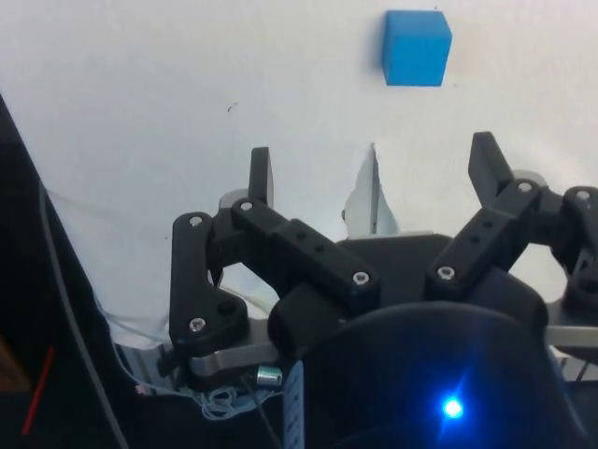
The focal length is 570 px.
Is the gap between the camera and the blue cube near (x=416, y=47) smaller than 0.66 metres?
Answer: Yes
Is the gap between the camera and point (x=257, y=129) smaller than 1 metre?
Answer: Yes
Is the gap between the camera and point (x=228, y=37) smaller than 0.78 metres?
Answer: Yes
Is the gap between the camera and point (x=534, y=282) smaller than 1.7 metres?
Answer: Yes
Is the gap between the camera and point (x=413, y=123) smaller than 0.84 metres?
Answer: Yes
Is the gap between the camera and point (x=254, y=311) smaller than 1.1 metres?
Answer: Yes
